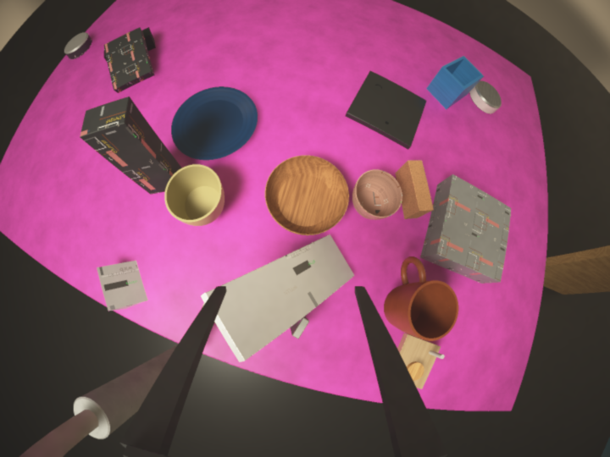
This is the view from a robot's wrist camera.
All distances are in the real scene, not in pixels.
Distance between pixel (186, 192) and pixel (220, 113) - 16.4 centimetres
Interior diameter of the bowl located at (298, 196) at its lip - 12.5 centimetres
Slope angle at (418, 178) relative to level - 0°
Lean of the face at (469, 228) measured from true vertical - 90°
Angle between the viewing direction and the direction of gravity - 13°
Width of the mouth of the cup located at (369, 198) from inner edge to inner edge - 7.3 centimetres
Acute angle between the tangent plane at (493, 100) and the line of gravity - 89°
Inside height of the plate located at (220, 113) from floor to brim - 0.9 centimetres
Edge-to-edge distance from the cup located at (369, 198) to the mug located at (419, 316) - 6.7 centimetres
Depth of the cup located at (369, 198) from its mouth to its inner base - 5.5 centimetres
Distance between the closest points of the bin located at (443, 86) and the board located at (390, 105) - 4.2 centimetres
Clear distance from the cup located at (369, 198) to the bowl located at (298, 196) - 0.6 centimetres
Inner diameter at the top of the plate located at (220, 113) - 15.4 centimetres
